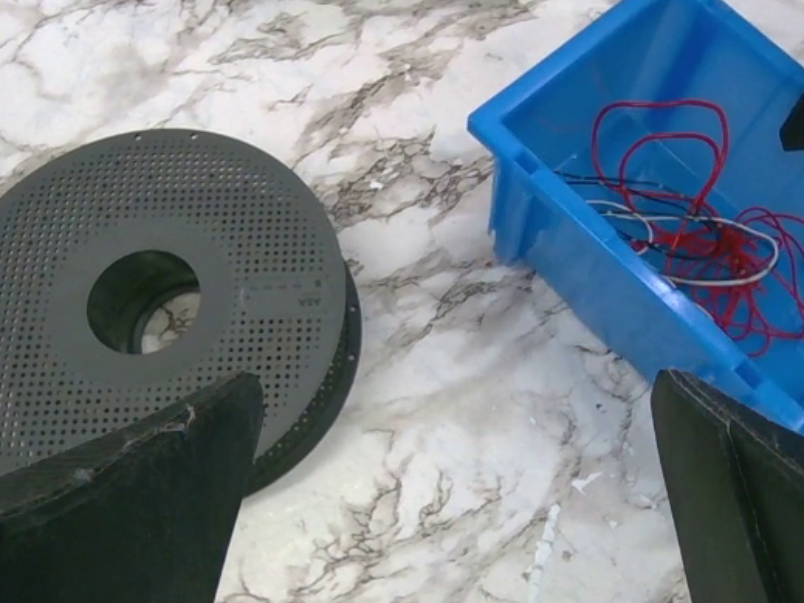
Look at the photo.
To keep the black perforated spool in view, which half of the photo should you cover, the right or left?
right
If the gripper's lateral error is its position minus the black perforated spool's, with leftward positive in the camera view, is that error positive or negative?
negative
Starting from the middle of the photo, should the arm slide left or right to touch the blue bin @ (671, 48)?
right
